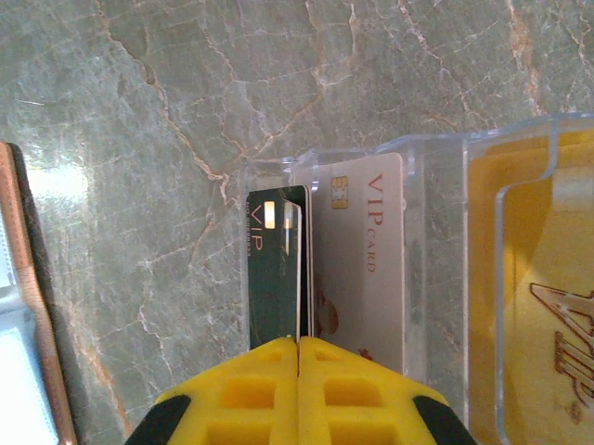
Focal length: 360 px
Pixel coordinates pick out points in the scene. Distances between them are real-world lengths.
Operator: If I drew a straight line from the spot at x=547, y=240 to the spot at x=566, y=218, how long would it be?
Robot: 0.3 inches.
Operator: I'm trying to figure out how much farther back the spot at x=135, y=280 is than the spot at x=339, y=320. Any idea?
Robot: 1.6 inches.
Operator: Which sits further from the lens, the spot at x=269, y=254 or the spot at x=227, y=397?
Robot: The spot at x=269, y=254.
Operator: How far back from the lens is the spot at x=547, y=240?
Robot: 3.6 inches.
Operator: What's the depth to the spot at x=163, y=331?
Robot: 6.7 inches.
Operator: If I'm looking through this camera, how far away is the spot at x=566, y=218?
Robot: 3.4 inches.
